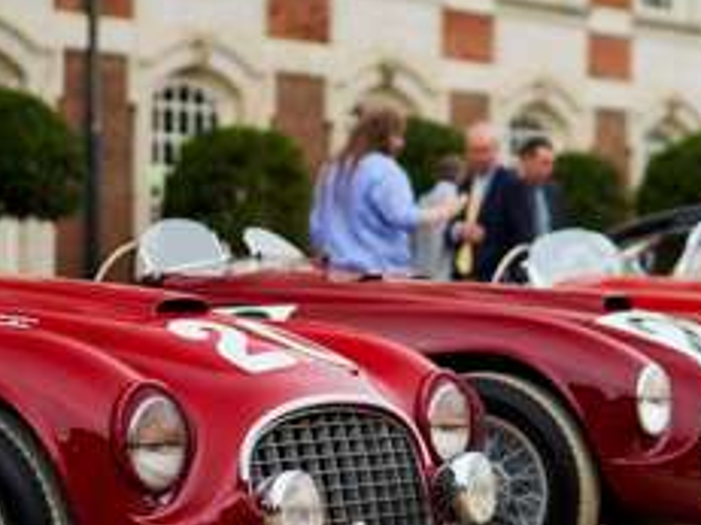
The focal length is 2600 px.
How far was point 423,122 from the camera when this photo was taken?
23.4m

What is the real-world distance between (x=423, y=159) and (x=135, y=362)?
16.9 meters

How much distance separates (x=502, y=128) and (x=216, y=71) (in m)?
4.51

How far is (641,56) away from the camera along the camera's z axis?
29.1 metres

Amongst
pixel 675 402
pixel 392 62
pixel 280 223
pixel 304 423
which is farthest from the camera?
pixel 392 62

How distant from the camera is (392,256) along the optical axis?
38.6 ft

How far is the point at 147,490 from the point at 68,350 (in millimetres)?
412

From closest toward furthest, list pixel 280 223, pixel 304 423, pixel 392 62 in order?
pixel 304 423
pixel 280 223
pixel 392 62

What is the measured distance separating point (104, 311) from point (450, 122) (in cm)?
1935

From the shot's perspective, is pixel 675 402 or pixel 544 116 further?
pixel 544 116

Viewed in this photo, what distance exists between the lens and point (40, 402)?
20.8 ft

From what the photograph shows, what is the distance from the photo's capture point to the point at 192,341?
21.6 ft

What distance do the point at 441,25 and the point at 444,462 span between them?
19230 millimetres

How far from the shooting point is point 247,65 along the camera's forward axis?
23.6 metres

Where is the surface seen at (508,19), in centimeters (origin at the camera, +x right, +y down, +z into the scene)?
(164, -253, 2701)

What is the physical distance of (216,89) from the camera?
2362cm

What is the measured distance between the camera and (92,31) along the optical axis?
21909mm

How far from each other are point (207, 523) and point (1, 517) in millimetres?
486

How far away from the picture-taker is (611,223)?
26.0 m

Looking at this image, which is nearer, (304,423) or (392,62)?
(304,423)

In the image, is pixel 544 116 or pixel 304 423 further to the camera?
pixel 544 116

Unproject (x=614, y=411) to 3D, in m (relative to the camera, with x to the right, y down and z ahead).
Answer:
(0.85, 0.48, 8.40)

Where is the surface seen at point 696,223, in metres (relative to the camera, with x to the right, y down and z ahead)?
(1.83, -0.21, 13.70)
